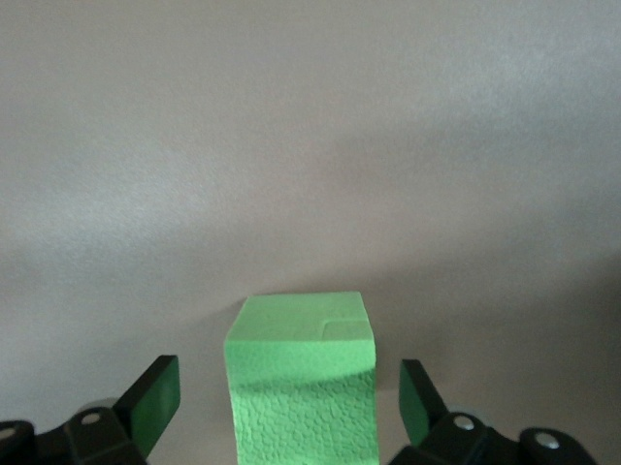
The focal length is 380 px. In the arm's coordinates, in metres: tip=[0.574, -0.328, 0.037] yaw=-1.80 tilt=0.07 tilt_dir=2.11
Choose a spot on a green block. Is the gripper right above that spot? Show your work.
Green block: at (302, 372)
Spot straight below the gripper: (289, 378)
Error right in the image ~ 0.006 m
Error up in the image ~ 0.012 m
Image right, in the arm's axes = (cos(yaw), sin(yaw)) = (cos(-1.80), sin(-1.80)) = (-0.227, -0.974)
Image up, in the arm's axes = (-sin(yaw), cos(yaw)) = (0.974, -0.227)
Move = error right * image right + error up * image up = 0.006 * (-0.227, -0.974) + 0.012 * (0.974, -0.227) = (0.010, -0.009) m
New position = tip + move = (0.574, -0.328) + (0.010, -0.009) = (0.584, -0.337) m
Distance to move = sqrt(0.010**2 + (-0.009)**2) = 0.013 m
Lined up (within 0.02 m)? 0.013 < 0.02, so yes
